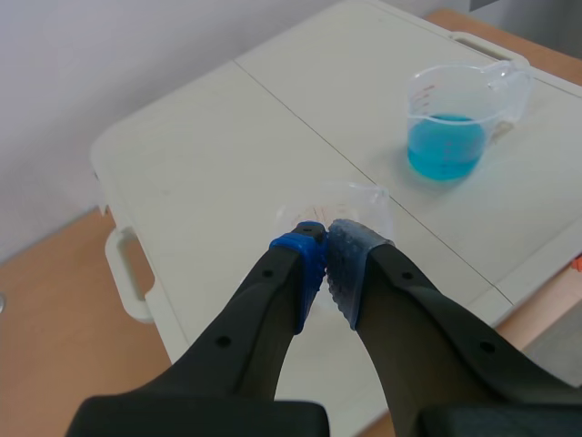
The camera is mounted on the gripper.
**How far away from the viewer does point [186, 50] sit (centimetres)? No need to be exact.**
68 centimetres

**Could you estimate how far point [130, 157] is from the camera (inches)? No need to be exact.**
20 inches

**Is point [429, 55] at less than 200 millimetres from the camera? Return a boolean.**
false

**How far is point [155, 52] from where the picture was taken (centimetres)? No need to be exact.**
65 centimetres

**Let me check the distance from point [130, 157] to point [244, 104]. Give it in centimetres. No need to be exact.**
18 centimetres

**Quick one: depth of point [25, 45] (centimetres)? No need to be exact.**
54 centimetres

